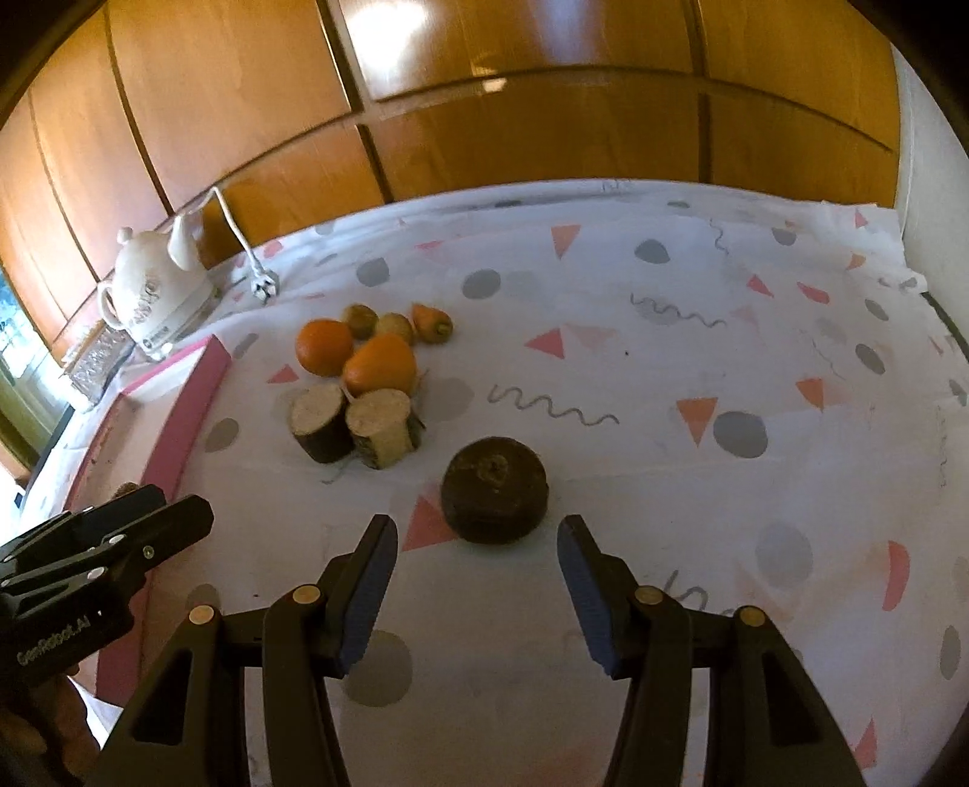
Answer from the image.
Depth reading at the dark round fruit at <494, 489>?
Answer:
The depth is 5.3in.
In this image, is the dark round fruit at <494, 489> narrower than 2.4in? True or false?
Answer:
true
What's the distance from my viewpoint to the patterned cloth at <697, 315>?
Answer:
About 8.0in from the camera.
